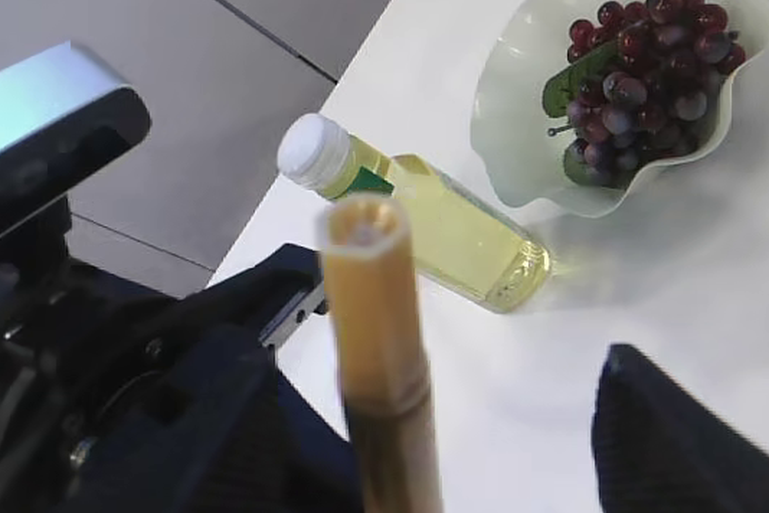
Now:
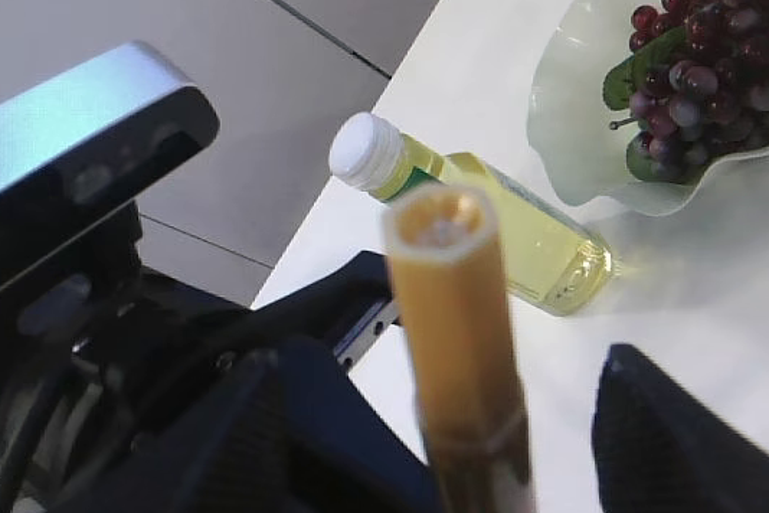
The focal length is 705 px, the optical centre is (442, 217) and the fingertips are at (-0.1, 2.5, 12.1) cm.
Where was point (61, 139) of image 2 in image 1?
[4, 134]
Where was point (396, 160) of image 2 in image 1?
[344, 160]
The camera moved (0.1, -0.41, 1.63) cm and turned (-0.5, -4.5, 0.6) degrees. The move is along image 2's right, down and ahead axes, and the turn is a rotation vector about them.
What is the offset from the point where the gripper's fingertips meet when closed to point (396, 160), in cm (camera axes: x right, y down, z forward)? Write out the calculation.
In image 1: (344, 160)
Lens distortion: small
Corrected for the turn = (344, 160) rotated by (0.5, 4.5, -0.6) degrees = (399, 155)
Shift in y = 155 - 160 = -5 px, too small to triangulate
Depth by eye ≈ 37.9 cm
Right of the camera = (x - centre x) × depth / focal length = (396 - 442) × 37.9 / 705 = -2.5 cm
Down from the camera = (y - centre y) × depth / focal length = (160 - 217) × 37.9 / 705 = -3.1 cm
From the fingertips = (right, down, depth) - fingertips = (-2.5, -3.1, 37.9) - (-0.1, 2.5, 12.1) = (-2.4, -5.6, 25.8) cm
Between the fingers? no
